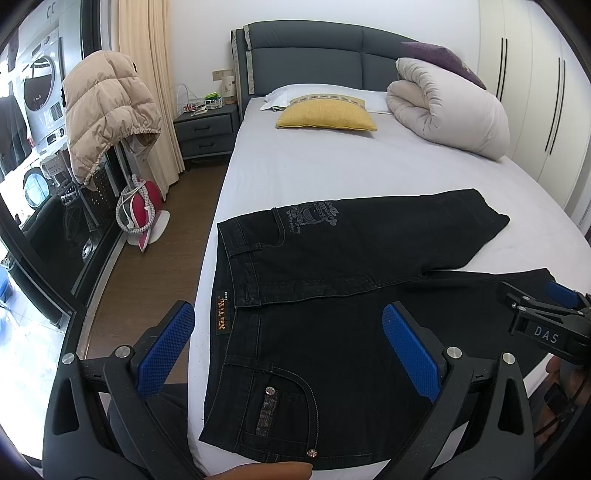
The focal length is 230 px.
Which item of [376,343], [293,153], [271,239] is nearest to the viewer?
[376,343]

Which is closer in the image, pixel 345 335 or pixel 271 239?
pixel 345 335

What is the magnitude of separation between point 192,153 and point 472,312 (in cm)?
210.9

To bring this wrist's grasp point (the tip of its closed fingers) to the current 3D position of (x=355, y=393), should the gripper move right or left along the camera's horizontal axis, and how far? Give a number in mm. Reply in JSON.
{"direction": "right", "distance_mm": 87}

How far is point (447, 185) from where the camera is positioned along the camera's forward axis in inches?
26.81

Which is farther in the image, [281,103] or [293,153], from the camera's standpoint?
[281,103]

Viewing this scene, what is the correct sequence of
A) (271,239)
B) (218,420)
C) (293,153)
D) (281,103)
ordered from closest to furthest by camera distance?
(218,420)
(271,239)
(293,153)
(281,103)

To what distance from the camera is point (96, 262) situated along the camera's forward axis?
1131 mm

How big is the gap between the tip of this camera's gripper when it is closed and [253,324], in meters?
0.221

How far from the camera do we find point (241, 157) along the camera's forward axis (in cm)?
77.3

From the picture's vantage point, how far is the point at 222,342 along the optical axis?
301 millimetres

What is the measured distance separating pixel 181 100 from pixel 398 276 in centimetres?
213.5

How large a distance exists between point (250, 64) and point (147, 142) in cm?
101.8

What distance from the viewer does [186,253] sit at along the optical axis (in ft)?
4.298

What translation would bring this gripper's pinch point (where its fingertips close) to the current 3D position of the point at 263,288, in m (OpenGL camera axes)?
(-0.044, -0.045, -0.238)

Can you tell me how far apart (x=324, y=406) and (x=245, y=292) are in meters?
0.214

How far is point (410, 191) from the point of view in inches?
24.84

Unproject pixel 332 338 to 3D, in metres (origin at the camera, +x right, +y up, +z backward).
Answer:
(0.062, -0.146, -0.313)

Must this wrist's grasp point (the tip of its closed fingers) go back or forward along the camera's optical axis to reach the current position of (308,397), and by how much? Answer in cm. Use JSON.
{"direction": "forward", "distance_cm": 11.6}

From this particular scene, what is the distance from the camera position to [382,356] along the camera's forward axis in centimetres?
29.1

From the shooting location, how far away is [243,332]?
0.313 metres

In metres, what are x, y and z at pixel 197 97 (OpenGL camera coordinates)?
(-0.826, 1.254, -1.619)

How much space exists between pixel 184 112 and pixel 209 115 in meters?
0.332

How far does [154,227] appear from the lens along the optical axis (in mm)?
1416

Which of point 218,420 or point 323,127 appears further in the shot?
point 323,127

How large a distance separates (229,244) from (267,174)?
334 mm

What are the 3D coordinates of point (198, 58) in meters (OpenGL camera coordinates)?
(-0.773, 1.520, -1.368)
